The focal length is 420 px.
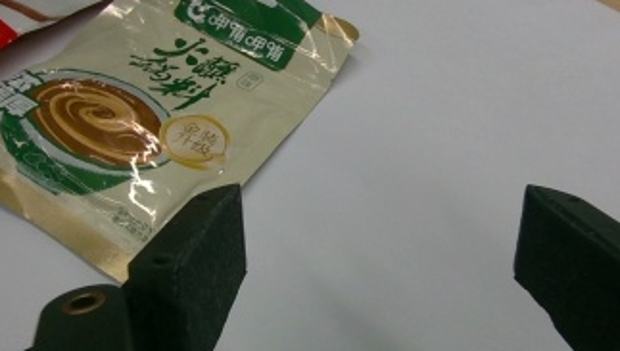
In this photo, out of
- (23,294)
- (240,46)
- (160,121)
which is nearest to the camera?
(23,294)

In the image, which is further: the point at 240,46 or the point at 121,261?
the point at 240,46

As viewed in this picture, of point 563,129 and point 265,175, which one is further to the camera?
point 563,129

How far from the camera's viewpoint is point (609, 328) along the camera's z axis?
69mm

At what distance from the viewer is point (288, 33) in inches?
9.33

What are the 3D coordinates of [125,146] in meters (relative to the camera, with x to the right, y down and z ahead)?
(-0.074, -0.012, 0.175)

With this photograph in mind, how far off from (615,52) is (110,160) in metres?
0.33

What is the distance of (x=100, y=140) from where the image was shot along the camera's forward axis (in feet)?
0.57

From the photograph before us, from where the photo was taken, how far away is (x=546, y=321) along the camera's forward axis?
158 mm

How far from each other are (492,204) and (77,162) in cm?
17.9

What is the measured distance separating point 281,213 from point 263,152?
3.2 centimetres

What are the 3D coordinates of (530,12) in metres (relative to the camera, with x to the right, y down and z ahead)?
(0.170, -0.126, 0.309)

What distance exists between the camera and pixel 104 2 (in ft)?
0.83

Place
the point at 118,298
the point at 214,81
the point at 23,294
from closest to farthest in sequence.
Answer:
the point at 118,298
the point at 23,294
the point at 214,81

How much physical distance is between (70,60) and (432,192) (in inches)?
6.98

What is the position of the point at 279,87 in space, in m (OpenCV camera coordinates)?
(-0.016, -0.046, 0.223)

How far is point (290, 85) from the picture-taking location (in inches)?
8.91

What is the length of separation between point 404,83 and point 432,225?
9.6cm

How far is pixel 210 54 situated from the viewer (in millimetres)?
228

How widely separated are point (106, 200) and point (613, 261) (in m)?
0.16

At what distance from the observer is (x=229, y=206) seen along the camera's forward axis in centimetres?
9.2

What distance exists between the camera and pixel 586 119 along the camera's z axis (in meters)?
0.24

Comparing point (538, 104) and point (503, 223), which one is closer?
point (503, 223)
